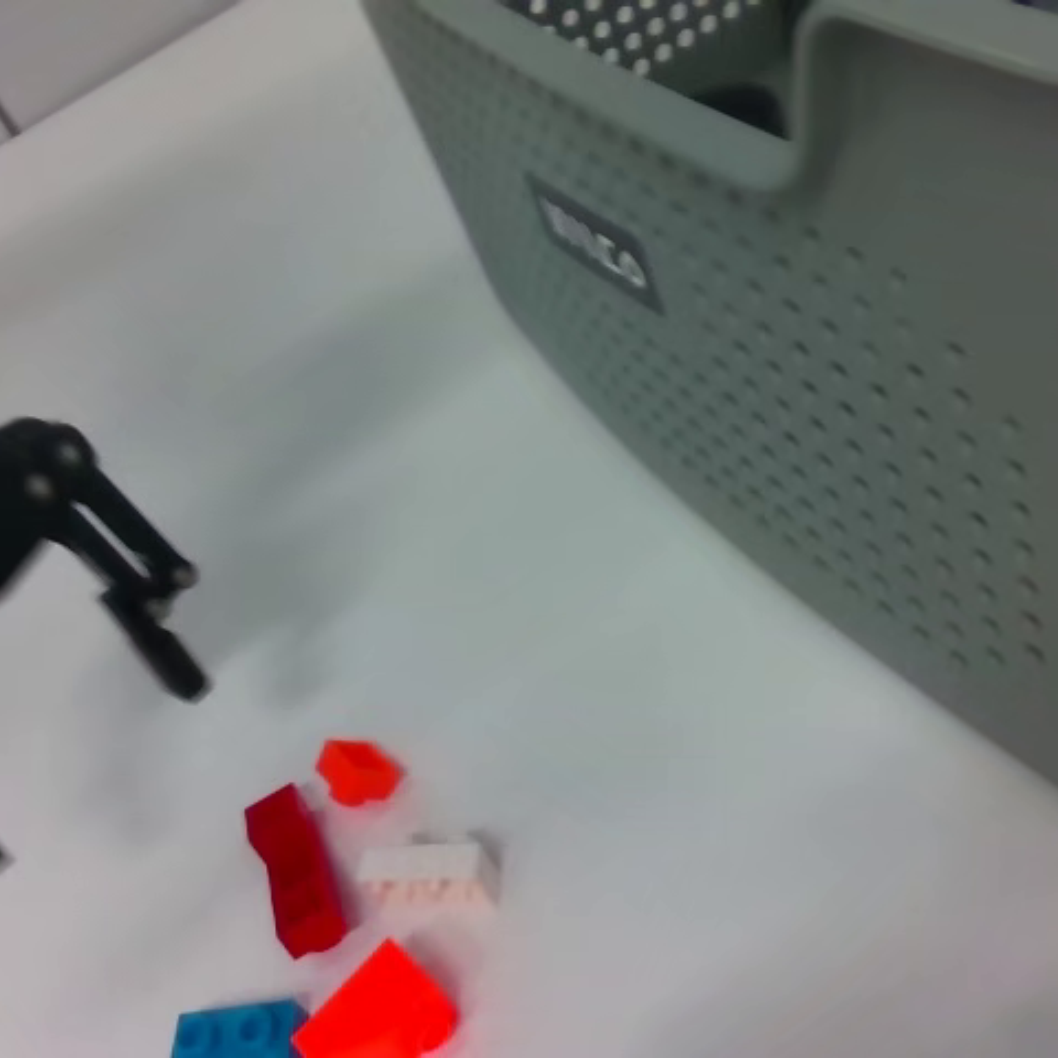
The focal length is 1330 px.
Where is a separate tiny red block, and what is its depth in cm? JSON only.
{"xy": [358, 772], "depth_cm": 34.5}
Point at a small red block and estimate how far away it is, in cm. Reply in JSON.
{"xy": [309, 913], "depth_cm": 32.4}
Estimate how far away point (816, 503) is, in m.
0.287
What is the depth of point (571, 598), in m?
0.375
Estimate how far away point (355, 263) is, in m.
0.536
